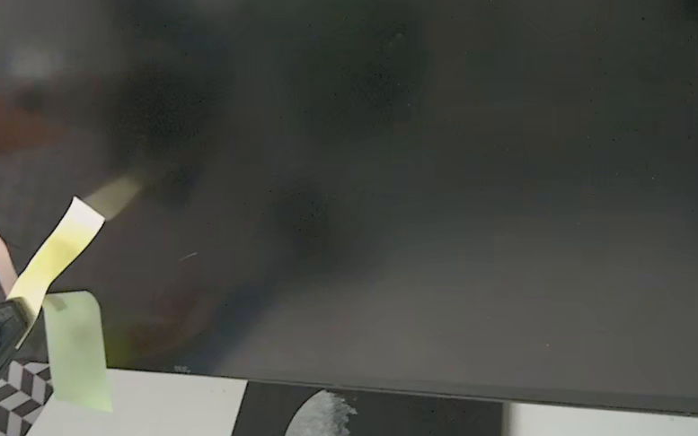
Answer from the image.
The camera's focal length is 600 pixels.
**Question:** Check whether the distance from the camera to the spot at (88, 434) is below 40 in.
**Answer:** Yes

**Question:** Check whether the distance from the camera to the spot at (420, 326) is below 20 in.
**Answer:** Yes

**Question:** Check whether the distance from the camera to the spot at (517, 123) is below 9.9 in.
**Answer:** Yes

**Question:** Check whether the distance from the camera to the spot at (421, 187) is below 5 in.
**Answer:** No

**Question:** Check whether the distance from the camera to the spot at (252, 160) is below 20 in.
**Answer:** Yes

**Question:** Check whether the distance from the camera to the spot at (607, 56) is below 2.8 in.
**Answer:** No

